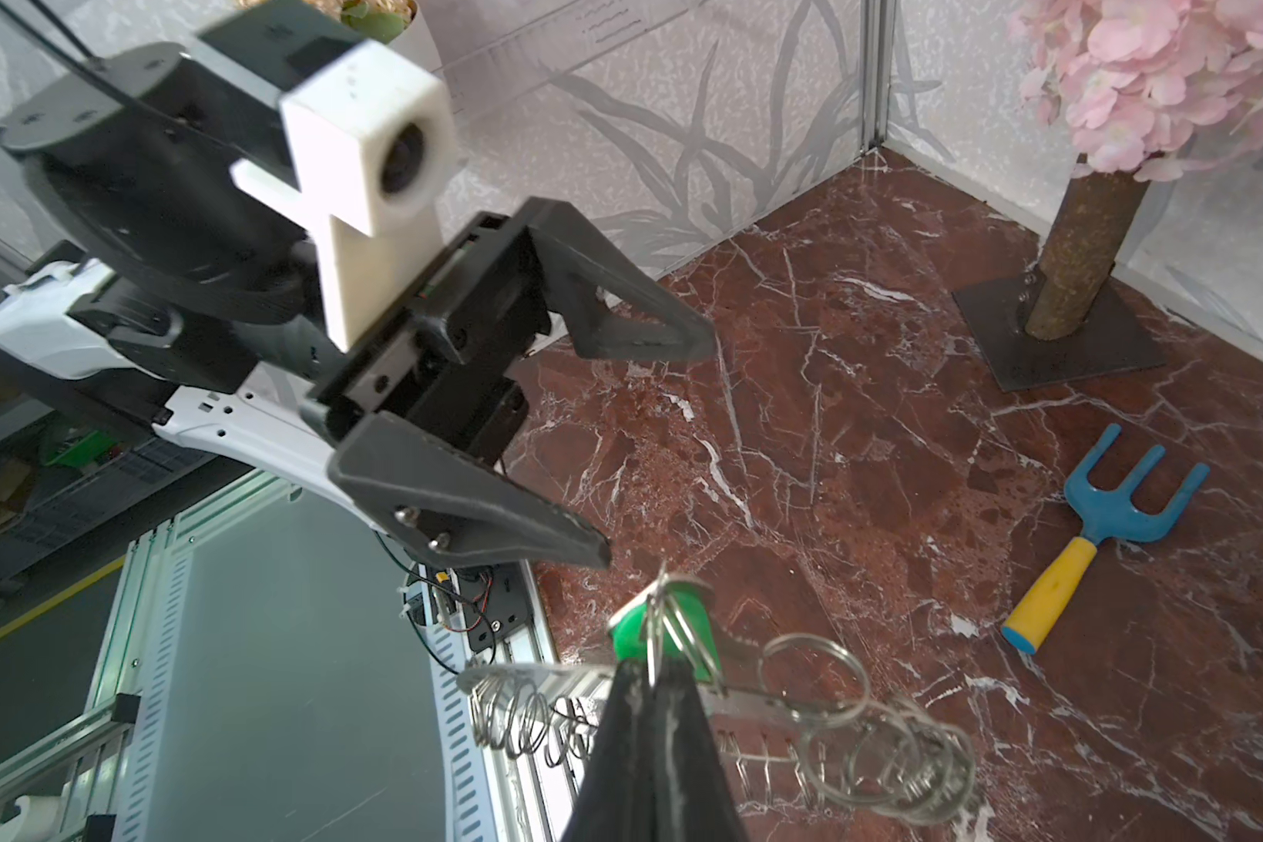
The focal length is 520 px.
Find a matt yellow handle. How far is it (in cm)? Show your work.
Pixel: (1032, 618)
Edges: (1014, 646), (1086, 539)
Span in pixels = sqrt((1086 - 1014)^2 + (646 - 539)^2) = 129 px
Real span ≈ 10.6 cm
Distance = focal length * real span / span in pixels = 520 * 10.6 / 129 = 42.7 cm
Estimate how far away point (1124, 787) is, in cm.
35.9
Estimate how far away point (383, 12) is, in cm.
43.4
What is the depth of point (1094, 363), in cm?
52.0
